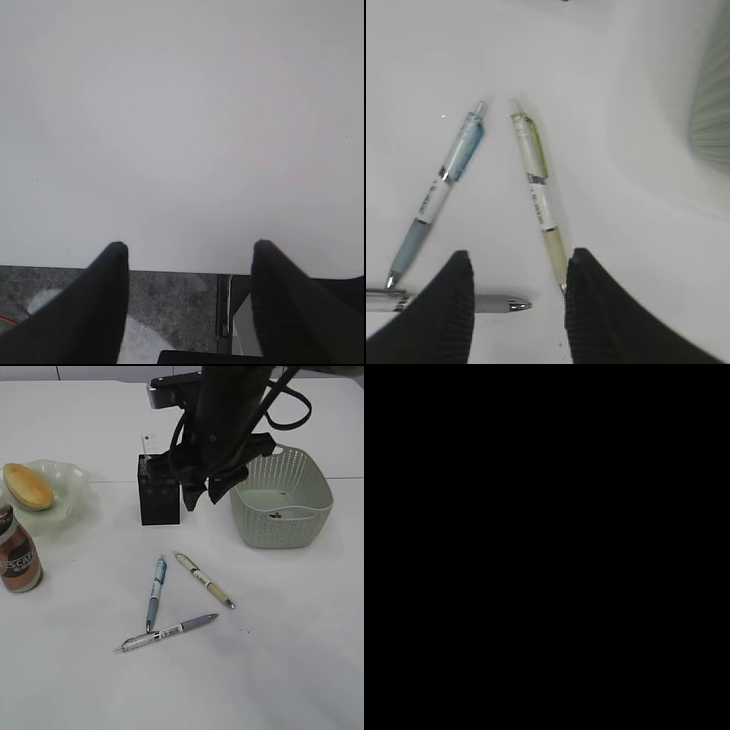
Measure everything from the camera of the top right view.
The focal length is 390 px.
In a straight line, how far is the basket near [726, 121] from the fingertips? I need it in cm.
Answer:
14.8 cm
